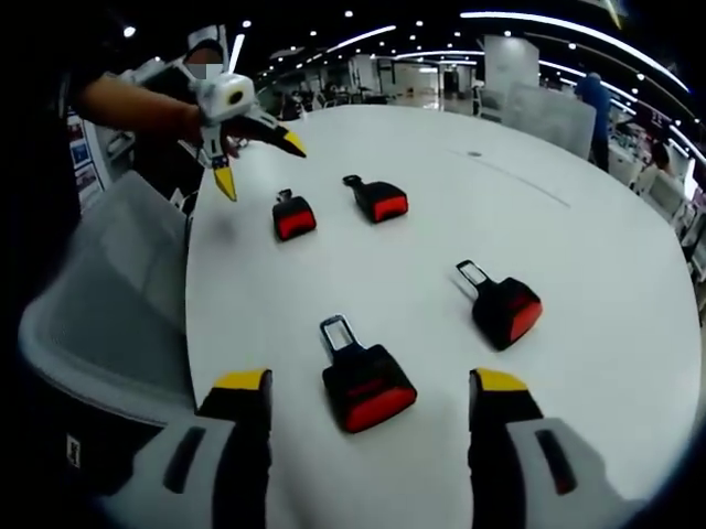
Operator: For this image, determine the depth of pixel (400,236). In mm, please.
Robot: About 257 millimetres.
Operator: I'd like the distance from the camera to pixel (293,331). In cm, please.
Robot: About 18.6 centimetres.
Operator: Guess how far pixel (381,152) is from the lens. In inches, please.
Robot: About 19.0 inches.
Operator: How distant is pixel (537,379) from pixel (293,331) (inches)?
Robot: About 8.0 inches.
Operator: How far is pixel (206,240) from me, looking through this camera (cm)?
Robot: About 31.2 centimetres.
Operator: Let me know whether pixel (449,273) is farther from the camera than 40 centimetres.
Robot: No.
